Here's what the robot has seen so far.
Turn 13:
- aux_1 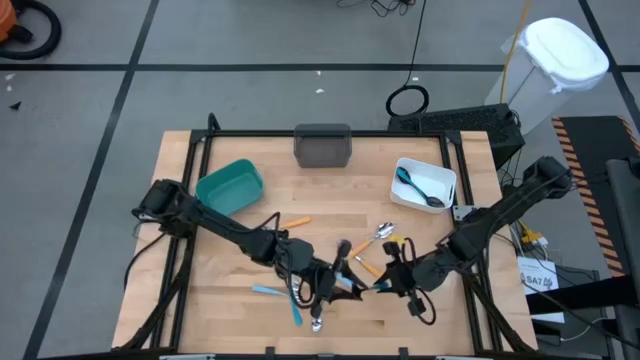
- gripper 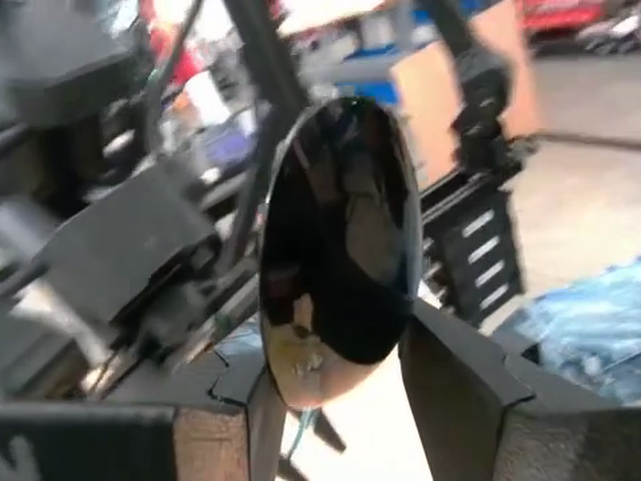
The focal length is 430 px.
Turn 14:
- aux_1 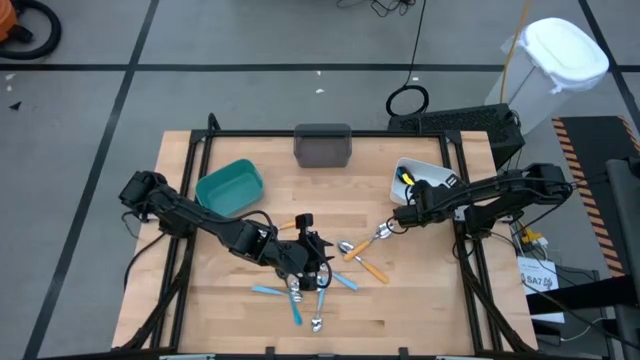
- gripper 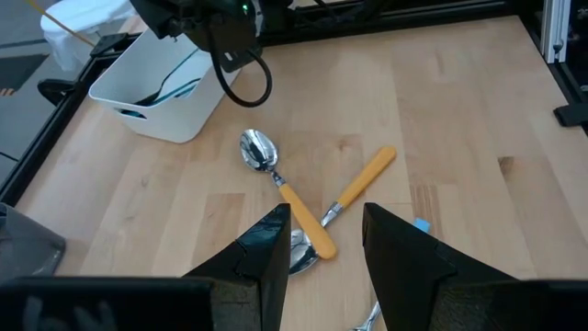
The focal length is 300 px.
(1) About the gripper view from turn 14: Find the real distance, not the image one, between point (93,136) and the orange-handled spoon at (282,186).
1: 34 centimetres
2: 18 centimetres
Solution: 1
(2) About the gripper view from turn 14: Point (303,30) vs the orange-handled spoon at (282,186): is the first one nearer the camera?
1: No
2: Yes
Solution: 1
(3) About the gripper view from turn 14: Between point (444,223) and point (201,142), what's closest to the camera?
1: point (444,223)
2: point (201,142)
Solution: 1
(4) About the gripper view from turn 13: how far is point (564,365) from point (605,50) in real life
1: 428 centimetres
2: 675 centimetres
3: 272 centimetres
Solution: 3
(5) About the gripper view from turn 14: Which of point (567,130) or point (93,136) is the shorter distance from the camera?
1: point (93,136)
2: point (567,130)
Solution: 2
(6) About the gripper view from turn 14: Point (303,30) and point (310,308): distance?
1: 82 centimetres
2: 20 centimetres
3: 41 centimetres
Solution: 3
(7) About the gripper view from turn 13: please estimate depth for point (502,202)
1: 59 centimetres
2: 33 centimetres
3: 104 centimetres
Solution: 1
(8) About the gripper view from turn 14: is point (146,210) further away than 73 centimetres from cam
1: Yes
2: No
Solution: 2
